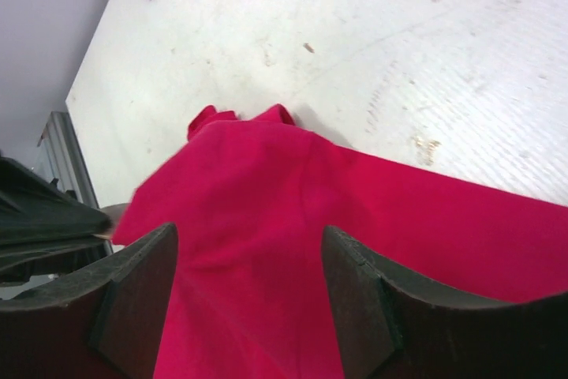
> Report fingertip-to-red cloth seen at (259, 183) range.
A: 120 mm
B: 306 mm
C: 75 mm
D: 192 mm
C: 75 mm
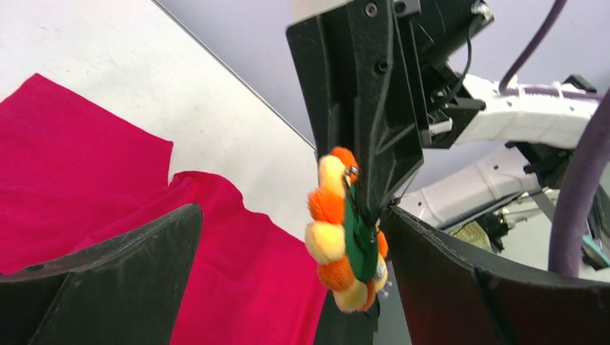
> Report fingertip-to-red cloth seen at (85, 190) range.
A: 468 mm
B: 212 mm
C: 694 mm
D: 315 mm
D: 315 mm
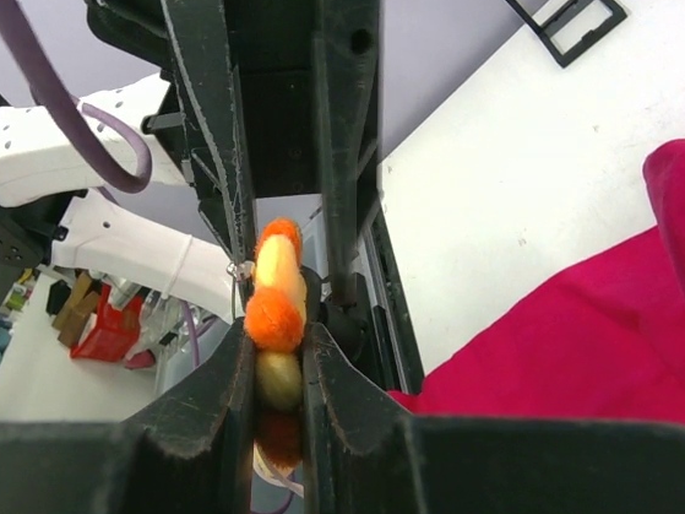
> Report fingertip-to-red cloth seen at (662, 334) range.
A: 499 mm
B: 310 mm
B: 310 mm
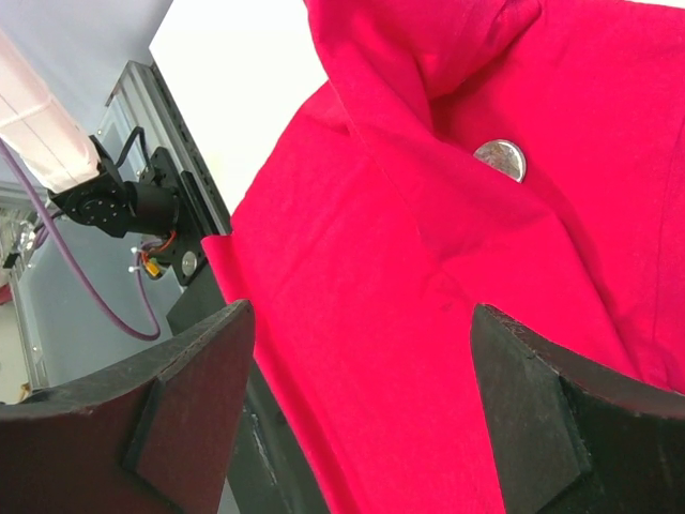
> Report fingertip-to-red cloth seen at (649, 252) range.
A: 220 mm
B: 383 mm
A: 220 mm
